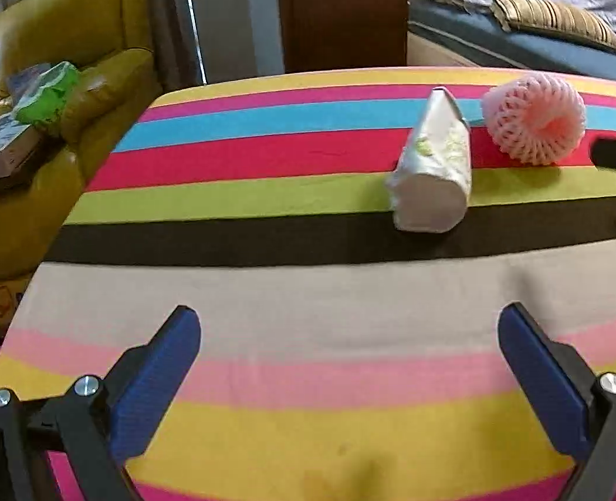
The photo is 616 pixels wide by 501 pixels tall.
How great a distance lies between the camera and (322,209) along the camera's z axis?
23.6 cm

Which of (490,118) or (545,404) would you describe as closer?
(545,404)

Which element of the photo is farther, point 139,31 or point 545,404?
point 139,31

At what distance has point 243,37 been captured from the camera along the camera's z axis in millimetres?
1294

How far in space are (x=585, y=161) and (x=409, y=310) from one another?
22.4cm

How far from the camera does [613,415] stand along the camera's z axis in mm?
50

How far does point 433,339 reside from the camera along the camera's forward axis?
163mm

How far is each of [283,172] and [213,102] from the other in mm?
187

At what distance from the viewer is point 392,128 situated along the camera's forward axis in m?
0.296

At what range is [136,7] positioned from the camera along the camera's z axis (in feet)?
3.492

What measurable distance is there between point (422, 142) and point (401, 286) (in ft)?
0.266

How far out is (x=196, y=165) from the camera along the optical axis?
0.960 ft

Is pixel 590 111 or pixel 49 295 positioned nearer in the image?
pixel 49 295

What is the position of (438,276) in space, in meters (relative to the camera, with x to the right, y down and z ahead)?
(0.070, 0.015, 0.187)

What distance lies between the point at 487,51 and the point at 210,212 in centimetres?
135.3

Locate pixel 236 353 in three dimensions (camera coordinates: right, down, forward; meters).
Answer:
(-0.036, 0.051, 0.173)

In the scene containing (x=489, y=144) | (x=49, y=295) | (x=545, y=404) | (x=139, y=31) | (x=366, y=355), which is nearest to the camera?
(x=545, y=404)

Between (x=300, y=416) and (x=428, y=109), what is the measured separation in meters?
0.188

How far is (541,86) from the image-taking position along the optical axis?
19.7cm

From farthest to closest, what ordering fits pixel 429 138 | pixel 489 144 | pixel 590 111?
1. pixel 590 111
2. pixel 489 144
3. pixel 429 138

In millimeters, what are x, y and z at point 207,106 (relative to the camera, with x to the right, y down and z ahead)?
(-119, -160, 379)

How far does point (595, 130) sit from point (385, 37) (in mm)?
529

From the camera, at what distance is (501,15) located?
101.2 cm
